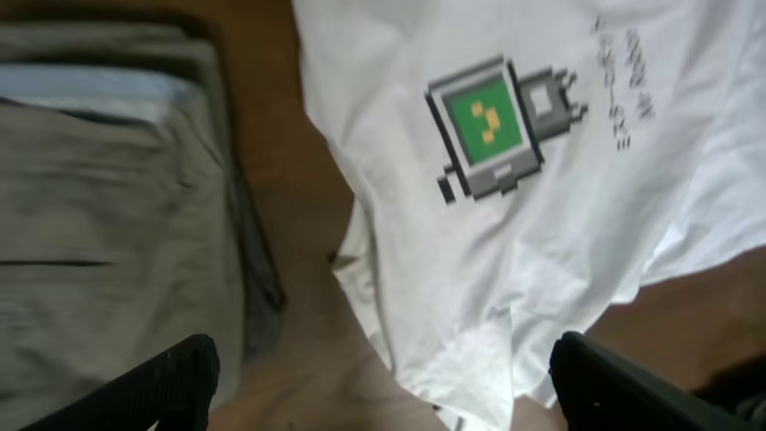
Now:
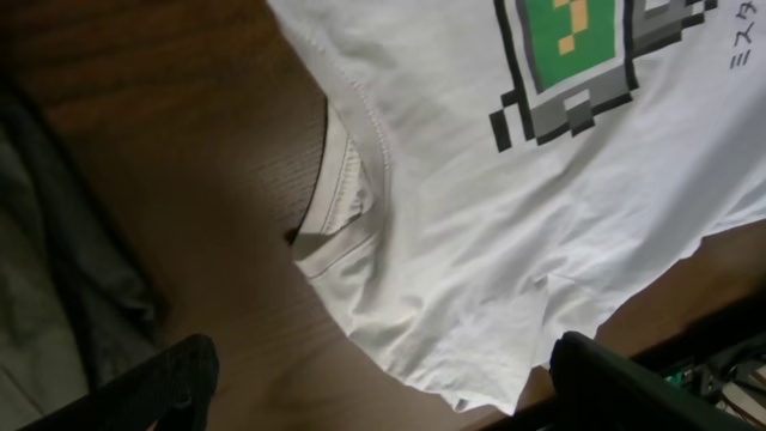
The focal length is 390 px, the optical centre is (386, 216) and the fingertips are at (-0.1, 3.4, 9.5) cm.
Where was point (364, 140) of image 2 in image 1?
[359, 193]
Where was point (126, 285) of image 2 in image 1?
[267, 276]
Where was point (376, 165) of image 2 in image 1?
[370, 211]
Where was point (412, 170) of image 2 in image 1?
[386, 214]
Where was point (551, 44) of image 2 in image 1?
[476, 136]
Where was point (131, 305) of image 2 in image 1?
[268, 290]
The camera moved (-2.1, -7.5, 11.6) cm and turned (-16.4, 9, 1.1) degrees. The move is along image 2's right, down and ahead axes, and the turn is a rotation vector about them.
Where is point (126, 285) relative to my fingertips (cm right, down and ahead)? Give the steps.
Match in image 1: (267, 276)
Lens distortion: small
Corrected for the turn = (267, 276) rotated by (16.4, -9, -1.1) degrees = (196, 167)
Shift in y = 167 - 285 = -118 px
Pixels from centre = 167 - 216 = -49 px
Depth = (focal length × move down - pixels from centre × move ahead) / shift = (390 × (-7.5) - (-49) × 11.6) / (-118) = (-2925 - (-568.4)) / (-118) = -2356.6 / (-118) = 20.0 cm
Right of the camera ≈ -13.5 cm
Down from the camera ≈ 3.6 cm
Offset = (right, down, depth) - fingertips = (-13.5, 3.6, 20.0) - (-0.1, 3.4, 9.5) = (-13.4, 0.2, 10.5) cm
Between the fingers? no
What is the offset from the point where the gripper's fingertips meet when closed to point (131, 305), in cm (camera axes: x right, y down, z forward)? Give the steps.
Match in image 1: (268, 290)
Lens distortion: small
Corrected for the turn = (268, 290) rotated by (16.4, -9, -1.1) degrees = (200, 181)
Shift in y = 181 - 305 = -124 px
Pixels from centre = 181 - 216 = -35 px
Depth = (focal length × move down - pixels from centre × move ahead) / shift = (390 × (-7.5) - (-35) × 11.6) / (-124) = (-2925 - (-406)) / (-124) = -2519 / (-124) = 20.3 cm
Right of the camera ≈ -13.5 cm
Down from the camera ≈ 4.7 cm
Offset = (right, down, depth) - fingertips = (-13.5, 4.7, 20.3) - (-0.1, 3.4, 9.5) = (-13.4, 1.3, 10.8) cm
Between the fingers? no
